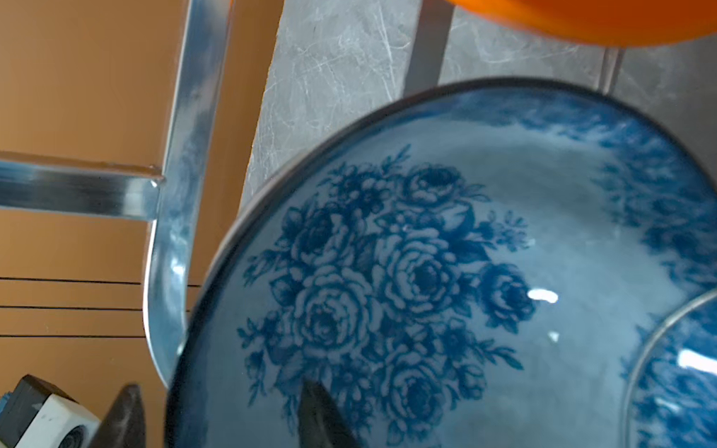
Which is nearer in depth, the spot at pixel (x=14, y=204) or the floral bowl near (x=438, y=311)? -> spot at pixel (x=14, y=204)
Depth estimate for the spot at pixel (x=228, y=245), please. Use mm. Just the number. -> 81
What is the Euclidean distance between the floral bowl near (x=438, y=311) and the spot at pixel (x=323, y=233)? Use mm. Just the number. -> 42
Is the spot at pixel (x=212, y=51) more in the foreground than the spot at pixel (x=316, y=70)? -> yes
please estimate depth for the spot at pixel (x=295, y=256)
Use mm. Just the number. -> 126
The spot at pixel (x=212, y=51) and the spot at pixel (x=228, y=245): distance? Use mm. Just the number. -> 62
